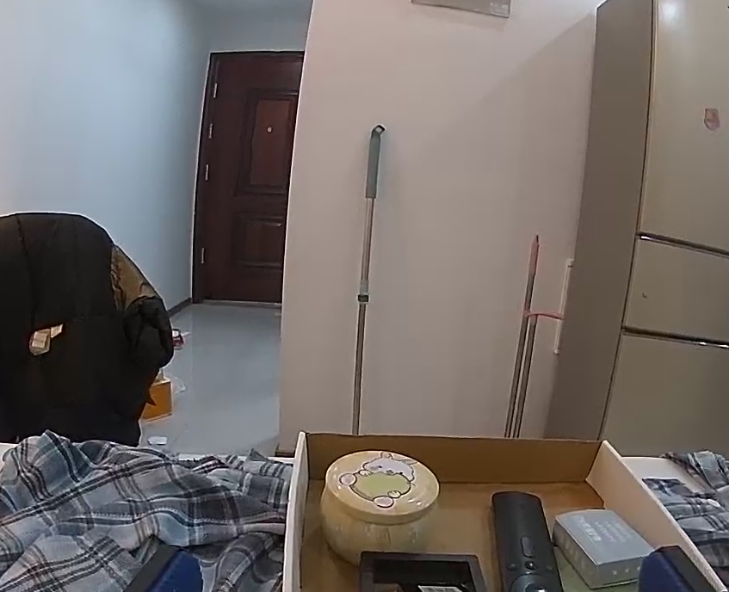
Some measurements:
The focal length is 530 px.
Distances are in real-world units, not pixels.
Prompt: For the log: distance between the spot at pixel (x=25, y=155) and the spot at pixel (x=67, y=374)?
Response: About 1.31 m.

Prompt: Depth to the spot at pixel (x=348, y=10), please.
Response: About 1.59 m.

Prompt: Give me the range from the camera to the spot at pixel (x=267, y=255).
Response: About 4.34 m.

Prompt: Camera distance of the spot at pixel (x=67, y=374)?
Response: About 1.23 m.

